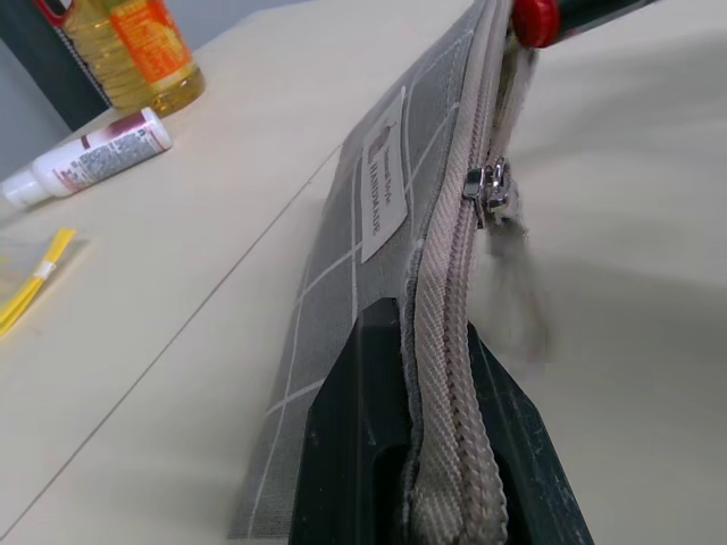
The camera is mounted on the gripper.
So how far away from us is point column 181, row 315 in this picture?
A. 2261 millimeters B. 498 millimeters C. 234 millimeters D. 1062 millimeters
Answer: C. 234 millimeters
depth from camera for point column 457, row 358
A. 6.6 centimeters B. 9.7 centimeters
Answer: A. 6.6 centimeters
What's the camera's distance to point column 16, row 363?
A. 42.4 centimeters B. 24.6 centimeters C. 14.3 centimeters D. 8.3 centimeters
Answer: B. 24.6 centimeters
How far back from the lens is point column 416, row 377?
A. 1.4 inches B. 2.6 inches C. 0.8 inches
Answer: B. 2.6 inches
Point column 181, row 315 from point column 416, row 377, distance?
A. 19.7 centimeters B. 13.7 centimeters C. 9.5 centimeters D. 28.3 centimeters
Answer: A. 19.7 centimeters
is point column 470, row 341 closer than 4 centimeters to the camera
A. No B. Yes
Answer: A. No
